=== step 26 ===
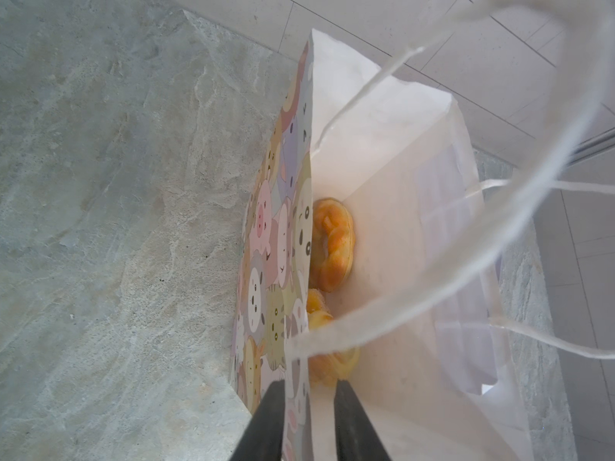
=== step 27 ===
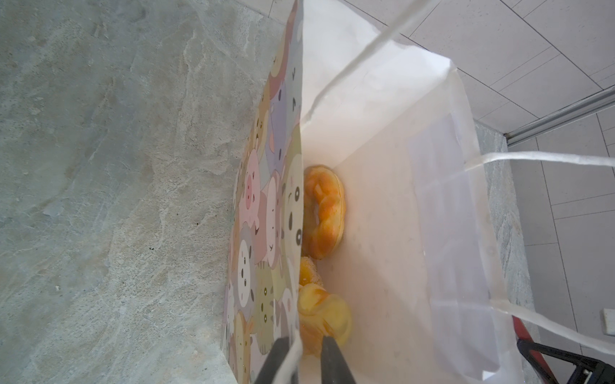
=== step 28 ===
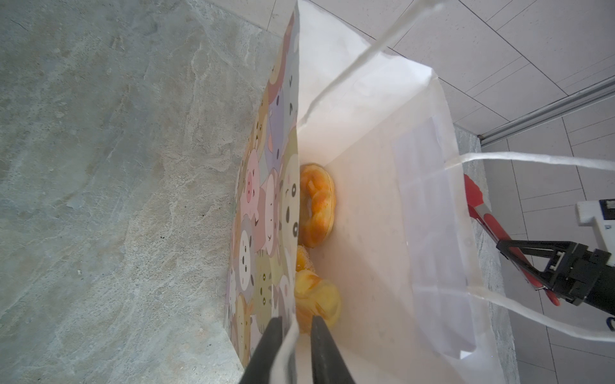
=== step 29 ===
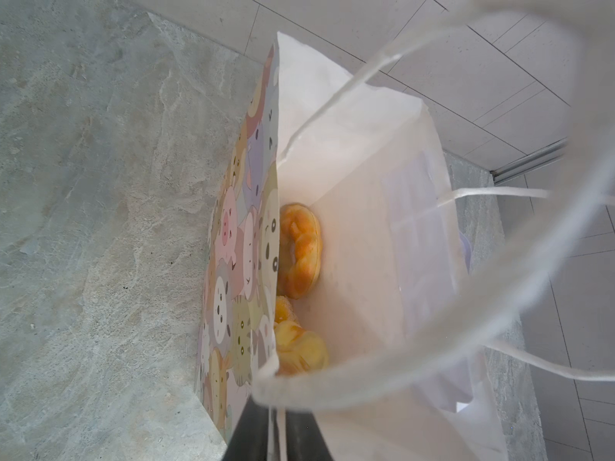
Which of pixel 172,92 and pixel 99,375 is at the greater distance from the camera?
Of pixel 172,92 and pixel 99,375, the more distant from the viewpoint is pixel 172,92.
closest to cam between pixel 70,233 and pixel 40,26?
Of pixel 70,233 and pixel 40,26, the camera is closer to pixel 70,233.
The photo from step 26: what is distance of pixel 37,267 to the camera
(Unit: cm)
From where the picture was taken, pixel 37,267 is about 27.3 cm away.
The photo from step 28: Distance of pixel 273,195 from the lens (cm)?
The range from the camera to pixel 273,195 is 13.5 cm.
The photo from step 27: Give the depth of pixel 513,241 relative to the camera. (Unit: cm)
As far as I can tell, pixel 513,241 is 66.2 cm from the camera.
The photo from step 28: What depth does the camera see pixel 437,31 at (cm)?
From where the picture was taken, pixel 437,31 is about 47.6 cm away.
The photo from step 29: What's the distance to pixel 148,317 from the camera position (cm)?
The depth of pixel 148,317 is 28.6 cm.
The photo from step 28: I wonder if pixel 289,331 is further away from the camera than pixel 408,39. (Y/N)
N.
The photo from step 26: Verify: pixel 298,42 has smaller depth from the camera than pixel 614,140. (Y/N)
Y.
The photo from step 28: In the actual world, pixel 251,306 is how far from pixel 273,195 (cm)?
As the crow flies, pixel 251,306 to pixel 273,195 is 9.4 cm.
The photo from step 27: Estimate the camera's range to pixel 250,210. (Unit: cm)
Looking through the camera, pixel 250,210 is about 20.8 cm away.
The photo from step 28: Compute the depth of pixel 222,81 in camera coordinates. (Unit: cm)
Seen from the camera, pixel 222,81 lies at a depth of 37.5 cm.
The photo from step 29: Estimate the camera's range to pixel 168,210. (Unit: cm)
The distance from the camera to pixel 168,210 is 33.0 cm.
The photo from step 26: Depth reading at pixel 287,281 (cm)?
The distance from the camera to pixel 287,281 is 11.9 cm.
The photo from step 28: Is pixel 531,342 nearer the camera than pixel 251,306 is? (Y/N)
N.
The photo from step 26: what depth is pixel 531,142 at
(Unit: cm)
The z-distance from the camera to pixel 531,142 is 69.0 cm.
